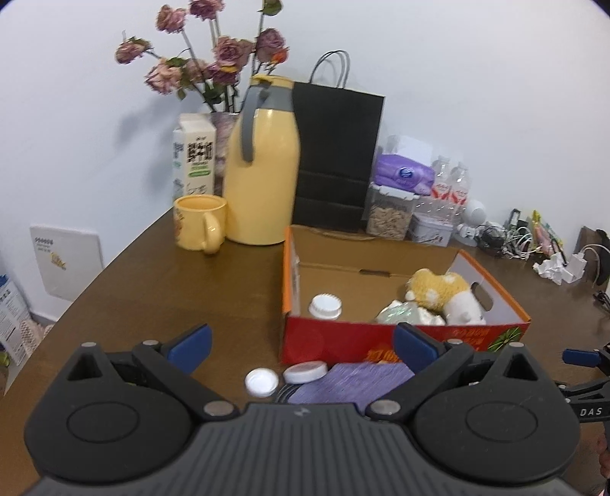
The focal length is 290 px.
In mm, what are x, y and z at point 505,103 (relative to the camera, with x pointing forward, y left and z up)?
(603, -611, 459)

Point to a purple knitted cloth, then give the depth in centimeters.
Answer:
(351, 385), 23.1 centimeters

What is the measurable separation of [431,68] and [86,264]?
1274 mm

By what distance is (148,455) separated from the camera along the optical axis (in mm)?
40

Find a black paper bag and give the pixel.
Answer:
(336, 152)

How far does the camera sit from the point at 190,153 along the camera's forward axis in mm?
518

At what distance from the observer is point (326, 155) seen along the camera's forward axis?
59.9cm

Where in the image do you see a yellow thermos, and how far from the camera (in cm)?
(262, 171), 46.8 cm

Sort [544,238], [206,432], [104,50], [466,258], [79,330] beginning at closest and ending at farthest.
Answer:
[206,432] → [79,330] → [466,258] → [104,50] → [544,238]

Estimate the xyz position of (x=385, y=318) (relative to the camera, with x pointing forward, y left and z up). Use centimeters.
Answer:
(30.4, -9.2, -7.1)

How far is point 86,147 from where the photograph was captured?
65.3 centimetres

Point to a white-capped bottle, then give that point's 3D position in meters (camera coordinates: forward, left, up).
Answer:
(325,305), at (0.363, -0.029, -0.064)

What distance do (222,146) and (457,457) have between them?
61.8cm

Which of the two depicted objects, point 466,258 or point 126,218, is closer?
point 466,258

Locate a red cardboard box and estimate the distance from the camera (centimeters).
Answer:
(343,337), 26.4 centimeters

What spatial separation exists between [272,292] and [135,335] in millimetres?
197

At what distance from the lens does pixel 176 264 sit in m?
0.432

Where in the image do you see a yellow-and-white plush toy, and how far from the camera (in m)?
(438, 291), 0.384 m

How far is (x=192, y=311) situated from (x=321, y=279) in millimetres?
205

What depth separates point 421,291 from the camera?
15.30 inches

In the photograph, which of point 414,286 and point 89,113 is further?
point 89,113

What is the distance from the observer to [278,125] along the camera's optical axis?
0.450 m

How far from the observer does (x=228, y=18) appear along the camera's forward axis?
0.524m
